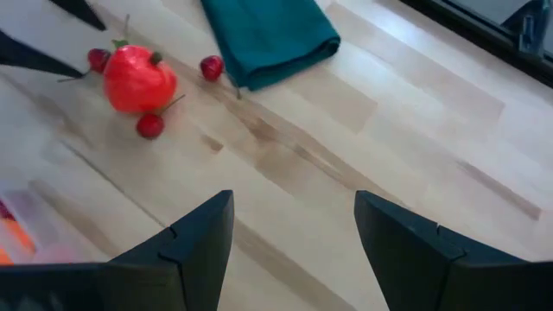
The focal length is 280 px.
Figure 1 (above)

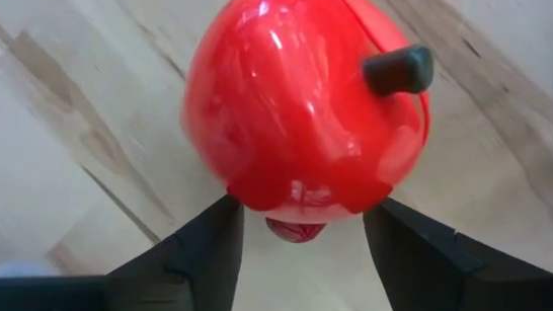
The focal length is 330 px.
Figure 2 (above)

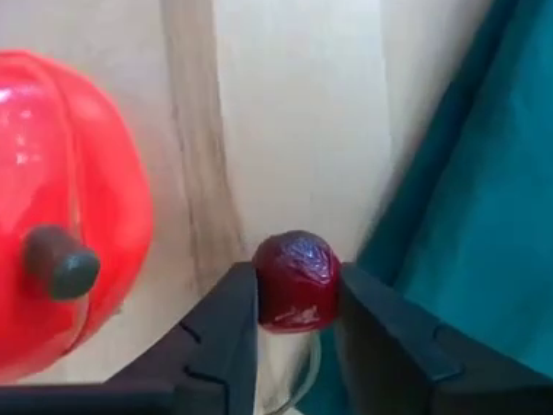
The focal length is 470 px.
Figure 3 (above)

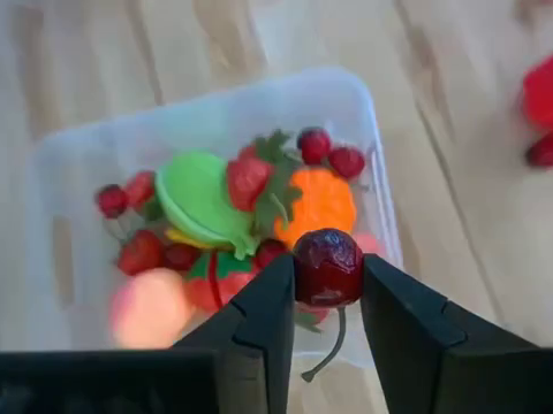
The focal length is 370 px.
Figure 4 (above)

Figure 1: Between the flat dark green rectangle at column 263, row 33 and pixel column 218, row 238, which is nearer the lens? pixel column 218, row 238
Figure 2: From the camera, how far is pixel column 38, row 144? 5.1 inches
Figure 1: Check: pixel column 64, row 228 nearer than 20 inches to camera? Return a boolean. true
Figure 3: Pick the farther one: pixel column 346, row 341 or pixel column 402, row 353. pixel column 346, row 341
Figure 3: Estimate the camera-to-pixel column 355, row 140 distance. 4.9 inches
